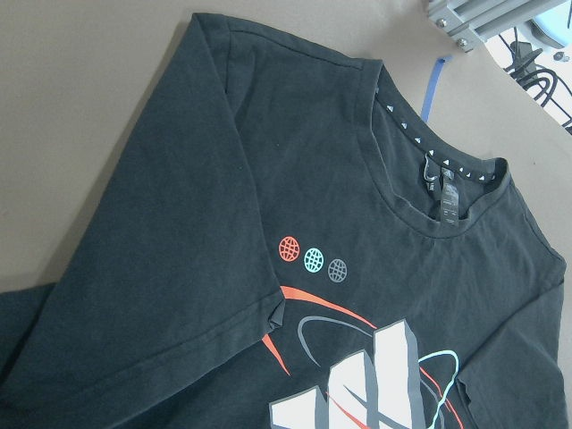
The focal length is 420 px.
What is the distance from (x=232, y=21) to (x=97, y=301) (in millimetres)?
202

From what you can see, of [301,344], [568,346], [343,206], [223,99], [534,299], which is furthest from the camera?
[568,346]

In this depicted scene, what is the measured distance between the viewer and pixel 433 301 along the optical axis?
370 mm

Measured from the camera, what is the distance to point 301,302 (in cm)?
30.0

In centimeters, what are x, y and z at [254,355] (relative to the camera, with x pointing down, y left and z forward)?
(9.2, 2.1, 27.7)

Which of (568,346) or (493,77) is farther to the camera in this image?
(568,346)

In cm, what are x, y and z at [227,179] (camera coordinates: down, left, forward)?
(-2.5, 3.9, 27.3)

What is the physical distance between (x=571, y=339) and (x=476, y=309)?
0.19 meters

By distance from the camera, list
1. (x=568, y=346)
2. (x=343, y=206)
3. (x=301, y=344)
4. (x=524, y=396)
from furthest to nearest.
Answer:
(x=568, y=346)
(x=524, y=396)
(x=343, y=206)
(x=301, y=344)

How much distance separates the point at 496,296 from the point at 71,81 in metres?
0.41

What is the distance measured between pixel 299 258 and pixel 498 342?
0.785 feet

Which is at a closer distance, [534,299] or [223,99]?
[223,99]

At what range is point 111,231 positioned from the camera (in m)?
0.23

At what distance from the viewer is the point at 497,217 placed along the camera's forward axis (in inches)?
17.02

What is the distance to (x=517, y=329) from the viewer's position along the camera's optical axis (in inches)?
16.54

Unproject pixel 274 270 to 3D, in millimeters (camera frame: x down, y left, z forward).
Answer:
(37, 8, 291)

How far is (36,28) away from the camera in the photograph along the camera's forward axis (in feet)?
0.74

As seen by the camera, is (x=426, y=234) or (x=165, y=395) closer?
(x=165, y=395)

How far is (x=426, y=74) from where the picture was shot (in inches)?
15.60

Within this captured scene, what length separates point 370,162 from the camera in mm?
341

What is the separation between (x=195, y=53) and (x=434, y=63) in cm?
24.7

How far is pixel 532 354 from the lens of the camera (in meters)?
0.42

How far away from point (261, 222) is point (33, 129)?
0.14m
